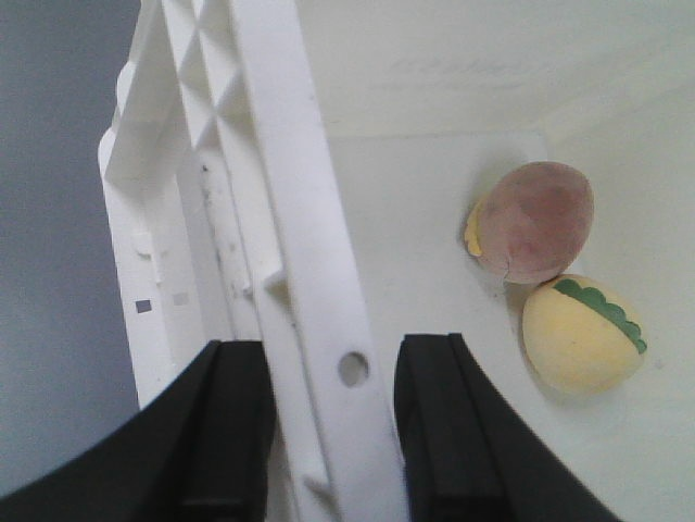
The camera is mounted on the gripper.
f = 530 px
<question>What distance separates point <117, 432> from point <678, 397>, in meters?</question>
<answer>0.395 meters</answer>
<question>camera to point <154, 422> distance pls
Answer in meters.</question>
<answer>0.078 meters</answer>
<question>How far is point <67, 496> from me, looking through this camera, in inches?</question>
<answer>2.4 inches</answer>
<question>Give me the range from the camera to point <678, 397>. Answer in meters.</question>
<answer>0.363 meters</answer>
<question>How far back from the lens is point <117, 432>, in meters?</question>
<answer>0.078 meters</answer>
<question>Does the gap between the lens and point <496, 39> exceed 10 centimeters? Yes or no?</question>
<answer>yes</answer>
